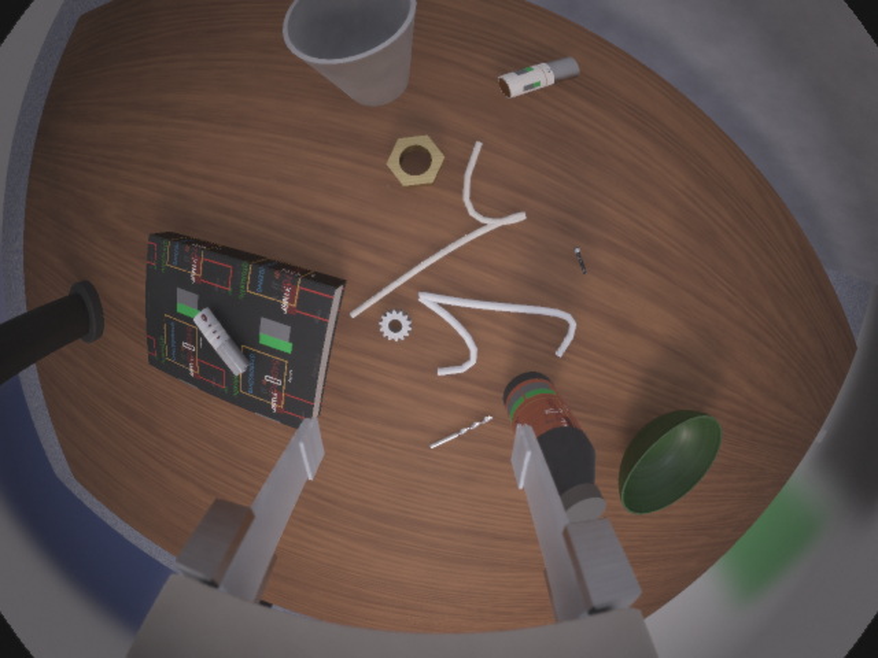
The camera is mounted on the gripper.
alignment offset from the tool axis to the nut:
Left 1 cm, then up 16 cm
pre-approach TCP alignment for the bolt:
Right 13 cm, then up 8 cm
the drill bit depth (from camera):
32 cm
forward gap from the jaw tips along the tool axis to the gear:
14 cm
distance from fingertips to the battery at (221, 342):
20 cm
